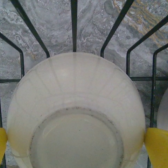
wrist-cam vertical offset from the tool axis to the cream bowl at (75, 105) = 3.1 centimeters up
